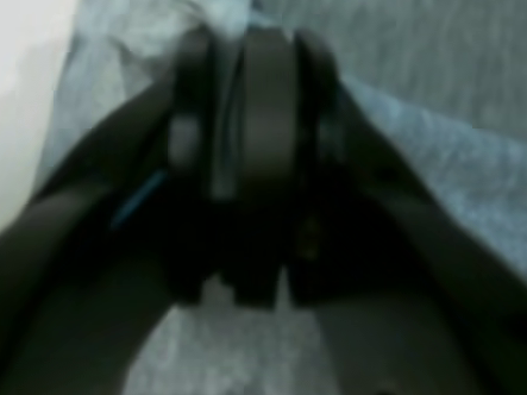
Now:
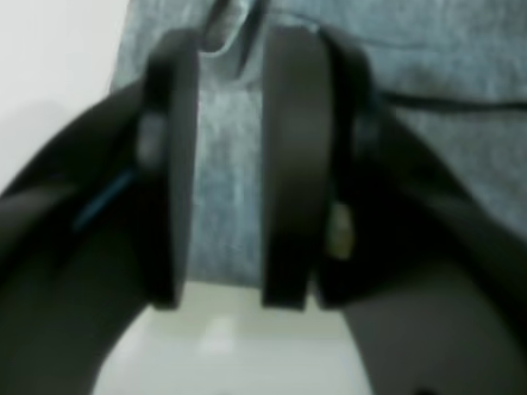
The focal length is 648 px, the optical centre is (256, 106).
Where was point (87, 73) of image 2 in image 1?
[9, 158]
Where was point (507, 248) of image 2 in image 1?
on the gripper
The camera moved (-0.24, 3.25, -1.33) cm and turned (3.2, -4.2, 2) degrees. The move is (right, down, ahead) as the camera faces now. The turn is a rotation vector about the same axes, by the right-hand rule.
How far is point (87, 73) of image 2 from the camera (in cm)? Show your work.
In image 1: (9, 158)
Lens distortion: small
Without the rotation = (9, 158) rotated by (-3.2, 4.2, -2) degrees = (63, 201)
Parallax in y = 201 − 73 = 128 px
Pixels from centre = 201 − 106 = 95 px
Depth = (focal length × move down − pixels from centre × move ahead) ÷ parallax = (648 × 3.25 − 95 × (-1.33)) ÷ 128 = (2106 − (-126.35)) ÷ 128 = 2232.35 ÷ 128 = 17.4 cm
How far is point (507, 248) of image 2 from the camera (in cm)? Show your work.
In image 1: it moves with the camera, so can't triangulate
Depth by eye ≈ 7.2 cm
